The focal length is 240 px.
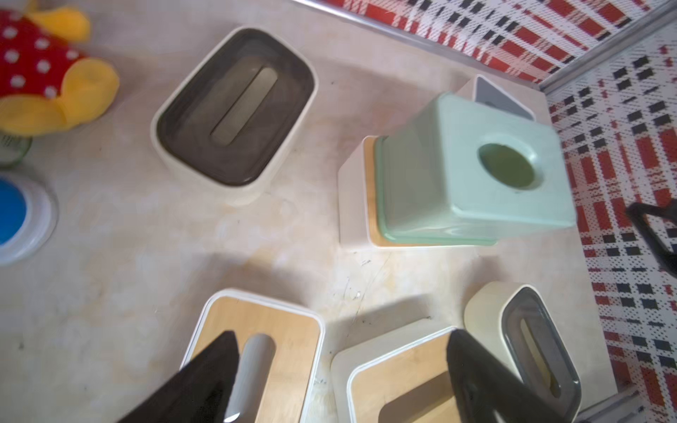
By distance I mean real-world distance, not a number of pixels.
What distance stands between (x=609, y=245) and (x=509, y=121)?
63.3 centimetres

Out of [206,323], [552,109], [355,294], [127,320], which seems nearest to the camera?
[206,323]

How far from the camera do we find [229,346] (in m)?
0.09

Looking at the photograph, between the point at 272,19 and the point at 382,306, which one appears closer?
the point at 382,306

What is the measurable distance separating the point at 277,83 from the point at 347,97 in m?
0.15

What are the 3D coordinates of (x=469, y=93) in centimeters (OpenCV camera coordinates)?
(24.7, -20.9, 45.9)

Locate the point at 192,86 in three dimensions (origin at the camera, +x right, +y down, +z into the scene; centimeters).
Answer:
(-16.0, -12.3, 25.4)

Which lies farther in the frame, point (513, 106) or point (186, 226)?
point (513, 106)

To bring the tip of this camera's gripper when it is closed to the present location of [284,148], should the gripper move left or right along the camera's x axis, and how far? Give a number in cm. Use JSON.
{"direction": "left", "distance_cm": 6.7}

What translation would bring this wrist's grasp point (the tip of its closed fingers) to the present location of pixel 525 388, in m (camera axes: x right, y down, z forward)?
(0.053, -0.002, -0.027)

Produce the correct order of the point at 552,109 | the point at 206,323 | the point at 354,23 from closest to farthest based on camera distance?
the point at 206,323 → the point at 354,23 → the point at 552,109

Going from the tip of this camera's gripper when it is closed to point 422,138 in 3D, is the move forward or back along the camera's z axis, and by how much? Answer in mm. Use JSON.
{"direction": "forward", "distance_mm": 120}

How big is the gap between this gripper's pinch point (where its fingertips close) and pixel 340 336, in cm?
25.5

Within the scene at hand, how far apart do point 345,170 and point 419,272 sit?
0.20 metres

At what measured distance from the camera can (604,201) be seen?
1.955 feet

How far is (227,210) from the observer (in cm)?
30.6

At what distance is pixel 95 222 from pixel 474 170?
38.5 cm

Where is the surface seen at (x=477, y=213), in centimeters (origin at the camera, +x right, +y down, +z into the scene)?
(10.8, 0.3, 19.0)

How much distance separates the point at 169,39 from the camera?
1.064 feet

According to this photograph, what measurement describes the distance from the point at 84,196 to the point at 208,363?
0.30m

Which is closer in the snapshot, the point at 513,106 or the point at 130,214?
the point at 130,214

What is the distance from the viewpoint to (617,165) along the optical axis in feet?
1.89

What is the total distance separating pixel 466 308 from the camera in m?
0.40

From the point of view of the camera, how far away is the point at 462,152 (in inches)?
7.88

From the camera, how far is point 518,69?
2.144ft

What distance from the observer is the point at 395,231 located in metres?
0.26

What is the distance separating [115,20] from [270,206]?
11.68 inches
